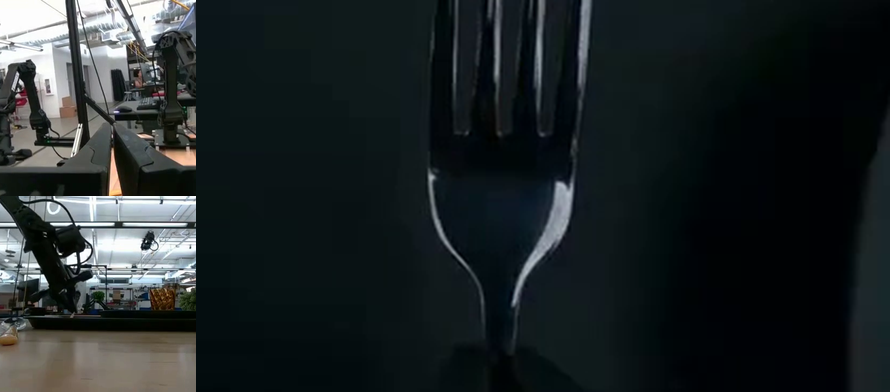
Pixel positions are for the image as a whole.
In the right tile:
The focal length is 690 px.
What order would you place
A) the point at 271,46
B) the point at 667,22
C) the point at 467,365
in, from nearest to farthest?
the point at 467,365 → the point at 271,46 → the point at 667,22

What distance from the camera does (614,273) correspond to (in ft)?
0.548

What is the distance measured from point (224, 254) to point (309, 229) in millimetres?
17

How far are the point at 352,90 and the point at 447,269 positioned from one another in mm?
42

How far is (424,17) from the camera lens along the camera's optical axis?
0.490 ft

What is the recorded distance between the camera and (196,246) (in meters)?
0.119

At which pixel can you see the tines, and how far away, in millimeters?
(526, 58), 111 millimeters

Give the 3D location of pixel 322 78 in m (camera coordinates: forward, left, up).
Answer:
(0.136, 0.044, 0.024)

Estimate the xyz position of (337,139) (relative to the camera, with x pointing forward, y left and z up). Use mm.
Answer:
(136, 41, 11)

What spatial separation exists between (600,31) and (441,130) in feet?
0.255

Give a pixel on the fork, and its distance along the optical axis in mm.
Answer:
(510, 116), 109 mm

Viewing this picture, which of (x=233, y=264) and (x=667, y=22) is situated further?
(x=667, y=22)

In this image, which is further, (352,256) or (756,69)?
(756,69)

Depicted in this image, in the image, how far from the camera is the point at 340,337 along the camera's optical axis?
0.131 m

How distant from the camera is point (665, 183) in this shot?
17.9cm

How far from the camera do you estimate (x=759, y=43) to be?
0.662ft

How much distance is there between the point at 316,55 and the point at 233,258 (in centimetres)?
4.4

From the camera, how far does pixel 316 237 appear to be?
13.1 cm

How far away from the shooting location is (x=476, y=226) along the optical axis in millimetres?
105
